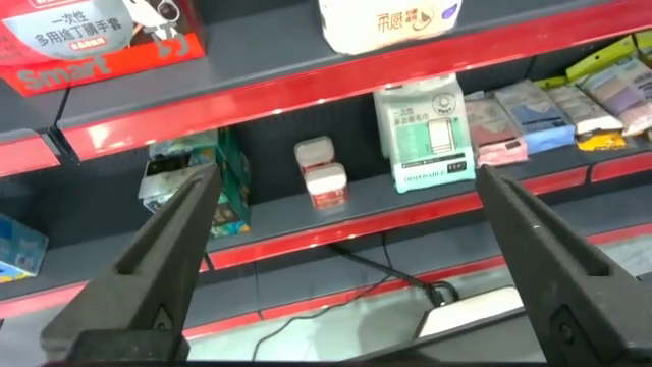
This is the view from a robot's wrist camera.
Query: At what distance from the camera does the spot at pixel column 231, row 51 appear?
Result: 41.2 cm.
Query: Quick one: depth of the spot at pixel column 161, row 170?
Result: 58.1 cm.
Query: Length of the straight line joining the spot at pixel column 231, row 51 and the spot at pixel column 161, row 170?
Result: 27.6 cm.
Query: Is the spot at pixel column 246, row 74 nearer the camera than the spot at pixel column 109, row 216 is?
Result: Yep.
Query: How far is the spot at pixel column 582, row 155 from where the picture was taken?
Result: 73.0 cm.
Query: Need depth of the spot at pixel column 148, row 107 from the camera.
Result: 37.8 cm.
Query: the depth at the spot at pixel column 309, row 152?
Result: 71.3 cm.
